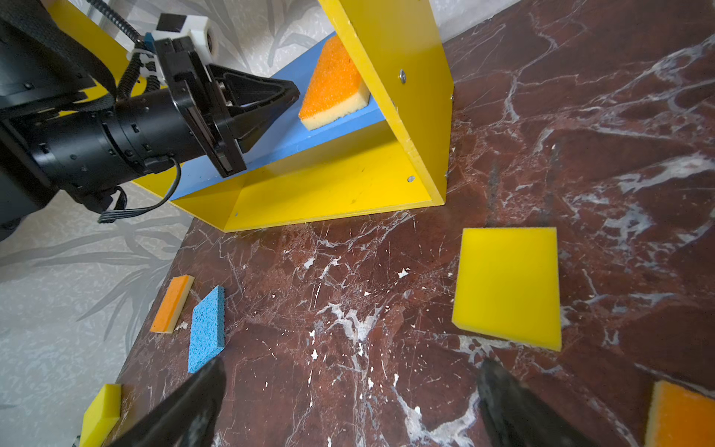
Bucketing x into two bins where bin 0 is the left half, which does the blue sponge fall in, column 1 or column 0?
column 0
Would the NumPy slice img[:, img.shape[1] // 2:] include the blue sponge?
no
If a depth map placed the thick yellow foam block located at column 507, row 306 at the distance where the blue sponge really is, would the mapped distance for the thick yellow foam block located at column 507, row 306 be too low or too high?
too high
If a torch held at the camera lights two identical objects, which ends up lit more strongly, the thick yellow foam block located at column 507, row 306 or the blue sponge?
the thick yellow foam block
